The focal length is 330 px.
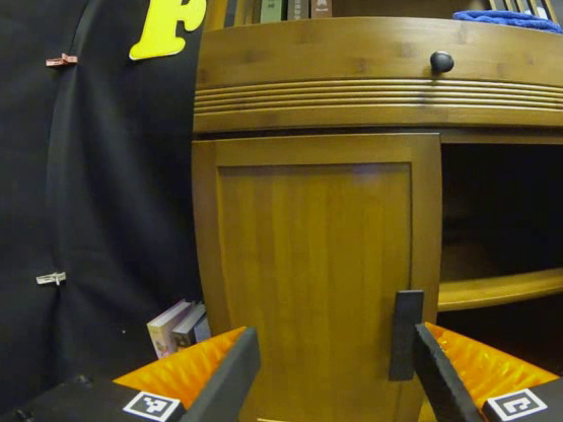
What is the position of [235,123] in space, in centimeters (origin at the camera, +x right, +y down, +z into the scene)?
(-5.4, -11.2, 35.6)

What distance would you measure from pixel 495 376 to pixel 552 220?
1.739 ft

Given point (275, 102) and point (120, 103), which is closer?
point (275, 102)

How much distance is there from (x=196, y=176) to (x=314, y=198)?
143 millimetres

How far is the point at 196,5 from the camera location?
0.775 metres

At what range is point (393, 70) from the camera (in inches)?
12.23

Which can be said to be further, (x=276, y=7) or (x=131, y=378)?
(x=276, y=7)

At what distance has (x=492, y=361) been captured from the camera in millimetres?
94

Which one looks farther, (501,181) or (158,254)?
(158,254)

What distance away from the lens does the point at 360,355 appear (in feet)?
1.225

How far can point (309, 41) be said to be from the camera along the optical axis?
329 mm

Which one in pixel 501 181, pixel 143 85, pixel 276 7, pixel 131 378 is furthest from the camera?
pixel 143 85

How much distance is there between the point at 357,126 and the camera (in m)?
0.331

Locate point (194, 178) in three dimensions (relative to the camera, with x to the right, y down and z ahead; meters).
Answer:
(-0.104, -0.042, 0.375)

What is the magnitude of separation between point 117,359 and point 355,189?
3.495 ft

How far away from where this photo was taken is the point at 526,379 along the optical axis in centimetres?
7.3

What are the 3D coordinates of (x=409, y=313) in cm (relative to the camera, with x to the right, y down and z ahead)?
(13.1, 12.9, 31.3)

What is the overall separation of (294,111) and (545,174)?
0.482 meters

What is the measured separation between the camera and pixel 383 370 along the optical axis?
0.370 metres

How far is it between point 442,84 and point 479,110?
0.053m

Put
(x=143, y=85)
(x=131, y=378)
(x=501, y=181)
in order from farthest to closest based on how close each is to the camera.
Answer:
(x=143, y=85)
(x=501, y=181)
(x=131, y=378)

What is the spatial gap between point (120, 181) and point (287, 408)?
2.477ft

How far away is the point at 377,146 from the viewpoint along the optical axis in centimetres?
32.8
